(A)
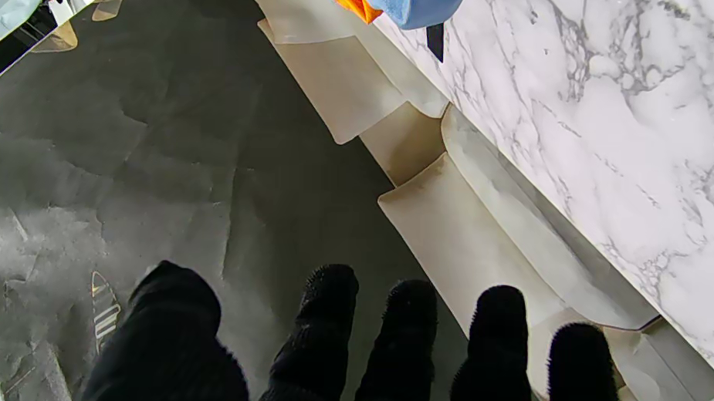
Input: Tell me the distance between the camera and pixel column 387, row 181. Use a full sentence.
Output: In this image, the depth of pixel column 387, row 181 is roughly 73.6cm.
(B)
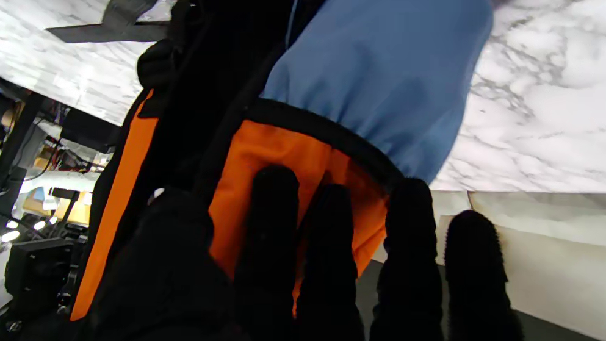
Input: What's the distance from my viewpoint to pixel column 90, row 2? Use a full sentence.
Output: The estimated depth of pixel column 90, row 2 from the camera is 33.5cm.
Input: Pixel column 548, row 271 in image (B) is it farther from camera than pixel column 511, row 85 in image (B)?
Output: yep
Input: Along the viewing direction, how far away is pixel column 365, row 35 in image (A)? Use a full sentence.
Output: Relative to the camera, pixel column 365, row 35 in image (A) sits at a depth of 81.4cm.
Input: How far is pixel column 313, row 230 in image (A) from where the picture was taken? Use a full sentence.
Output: Judging by eye, pixel column 313, row 230 in image (A) is 70.8cm from the camera.
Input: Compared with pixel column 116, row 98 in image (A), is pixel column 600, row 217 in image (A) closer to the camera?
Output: yep
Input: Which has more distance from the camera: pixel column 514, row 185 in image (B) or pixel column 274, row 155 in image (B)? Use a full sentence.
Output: Looking at pixel column 274, row 155 in image (B) and pixel column 514, row 185 in image (B), the one further back is pixel column 514, row 185 in image (B).
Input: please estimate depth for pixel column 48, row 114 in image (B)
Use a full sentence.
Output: The distance between the camera and pixel column 48, row 114 in image (B) comes out to 118.6cm.
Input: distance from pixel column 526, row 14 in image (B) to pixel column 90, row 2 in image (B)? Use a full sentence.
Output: Between pixel column 526, row 14 in image (B) and pixel column 90, row 2 in image (B), the distance is 36.7cm.
